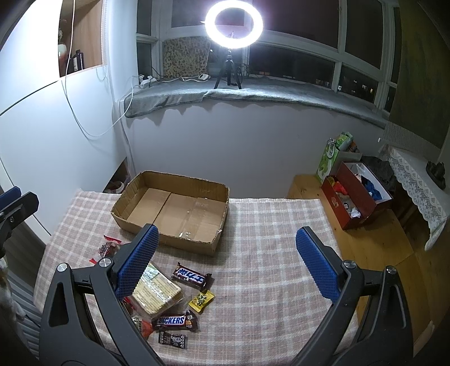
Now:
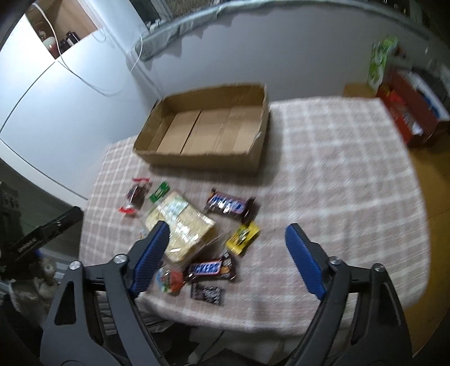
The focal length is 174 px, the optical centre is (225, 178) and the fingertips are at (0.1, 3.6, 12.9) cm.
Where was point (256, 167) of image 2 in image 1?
[213, 251]
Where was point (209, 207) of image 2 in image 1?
[175, 276]
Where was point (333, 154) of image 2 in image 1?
[273, 245]
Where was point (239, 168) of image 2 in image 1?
[201, 251]
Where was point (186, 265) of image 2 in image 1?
[156, 317]
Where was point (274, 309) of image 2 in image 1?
[228, 351]
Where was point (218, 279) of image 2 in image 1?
[181, 330]
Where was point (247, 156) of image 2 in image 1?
[210, 245]
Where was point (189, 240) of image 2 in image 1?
[163, 299]
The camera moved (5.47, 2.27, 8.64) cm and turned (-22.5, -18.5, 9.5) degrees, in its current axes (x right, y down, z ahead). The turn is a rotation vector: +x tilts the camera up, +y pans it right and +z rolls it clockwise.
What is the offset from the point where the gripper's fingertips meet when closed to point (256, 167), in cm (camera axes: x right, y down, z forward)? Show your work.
Same point in image 1: (213, 251)
Lens distortion: small
Without the rotation = (213, 251) rotated by (22.5, 18.5, -9.5) degrees = (276, 176)
Parallax in x = 276 - 256 = 20 px
Pixels from centre = 276 - 225 = 51 px
Depth = (focal length * move right - pixels from centre * move ahead) / parallax = (174 * 5.47 - 51 * 8.64) / 20 = (951.78 - 440.64) / 20 = 511.14 / 20 = 25.6 cm
Right of the camera = (x - centre x) * depth / focal length = (256 - 225) * 25.6 / 174 = 4.6 cm
Down from the camera = (y - centre y) * depth / focal length = (167 - 178) * 25.6 / 174 = -1.6 cm
Offset = (right, down, depth) - fingertips = (4.6, -1.6, 25.6) - (0.1, 3.6, 12.9) = (4.5, -5.2, 12.7) cm
Is that point where the fingertips would close? no
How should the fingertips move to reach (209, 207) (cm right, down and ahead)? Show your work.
Same point in image 1: (175, 276)
Lens distortion: too large to triangulate
Depth by eye: about 25.6 cm
Right of the camera = (x - centre x) * depth / focal length = (209 - 225) * 25.6 / 174 = -2.4 cm
Down from the camera = (y - centre y) * depth / focal length = (207 - 178) * 25.6 / 174 = 4.3 cm
Offset = (right, down, depth) - fingertips = (-2.4, 4.3, 25.6) - (0.1, 3.6, 12.9) = (-2.5, 0.7, 12.7) cm
Is that point where the fingertips would close? no
